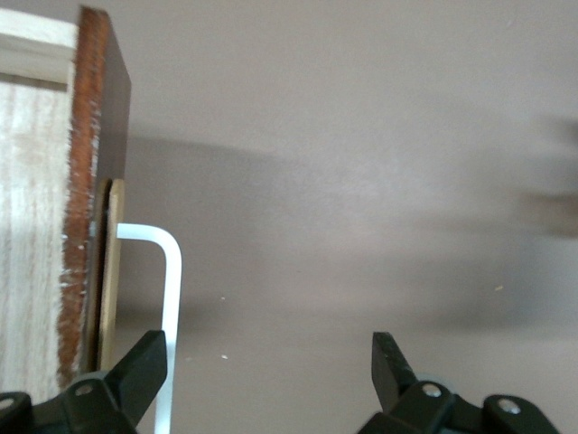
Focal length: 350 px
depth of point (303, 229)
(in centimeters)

~34.5 cm

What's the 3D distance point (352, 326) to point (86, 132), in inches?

~12.1 in

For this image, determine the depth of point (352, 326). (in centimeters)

~36.1 cm

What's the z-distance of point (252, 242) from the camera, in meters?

~0.332 m

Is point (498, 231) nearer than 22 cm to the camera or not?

no

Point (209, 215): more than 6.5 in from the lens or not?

yes

